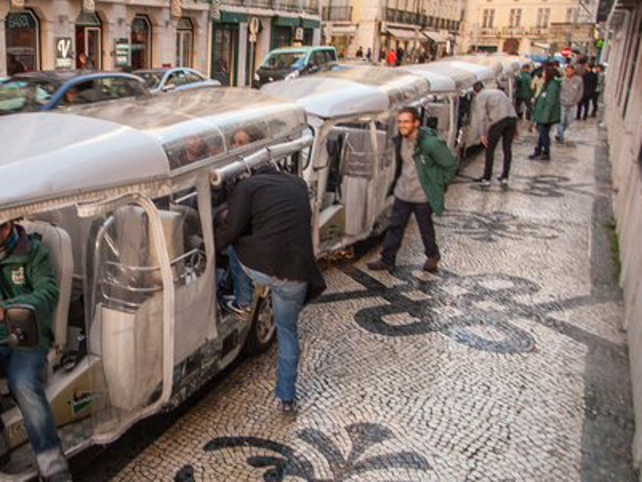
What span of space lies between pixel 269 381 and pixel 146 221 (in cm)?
199

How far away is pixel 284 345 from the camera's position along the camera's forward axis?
4701 millimetres

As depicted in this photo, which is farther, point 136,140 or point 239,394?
point 239,394

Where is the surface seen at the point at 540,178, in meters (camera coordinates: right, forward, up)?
(4.14, 14.15, 1.22)

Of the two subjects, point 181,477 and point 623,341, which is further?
point 623,341

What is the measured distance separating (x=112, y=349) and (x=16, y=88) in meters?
9.60

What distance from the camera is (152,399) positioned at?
161 inches

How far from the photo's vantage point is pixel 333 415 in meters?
4.84

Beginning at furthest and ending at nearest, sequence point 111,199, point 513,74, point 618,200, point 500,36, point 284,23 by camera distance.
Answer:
point 500,36, point 284,23, point 513,74, point 618,200, point 111,199

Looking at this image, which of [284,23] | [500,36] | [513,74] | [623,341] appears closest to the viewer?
[623,341]

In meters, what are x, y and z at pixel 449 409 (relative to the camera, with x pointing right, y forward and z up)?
(0.88, 5.11, -1.19)

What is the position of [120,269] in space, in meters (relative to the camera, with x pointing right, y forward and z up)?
(-1.11, 3.70, -0.16)

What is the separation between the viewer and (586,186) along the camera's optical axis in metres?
13.6

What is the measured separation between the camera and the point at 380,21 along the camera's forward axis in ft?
153

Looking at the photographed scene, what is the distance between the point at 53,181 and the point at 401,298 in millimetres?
4574

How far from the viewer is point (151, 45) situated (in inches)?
1003

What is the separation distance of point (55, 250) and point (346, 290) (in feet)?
12.9

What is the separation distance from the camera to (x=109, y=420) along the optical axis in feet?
12.6

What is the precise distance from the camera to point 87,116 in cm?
402

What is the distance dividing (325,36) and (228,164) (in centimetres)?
4502

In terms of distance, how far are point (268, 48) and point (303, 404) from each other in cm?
3119

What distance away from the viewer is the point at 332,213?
24.9 feet

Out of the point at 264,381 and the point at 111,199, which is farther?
the point at 264,381
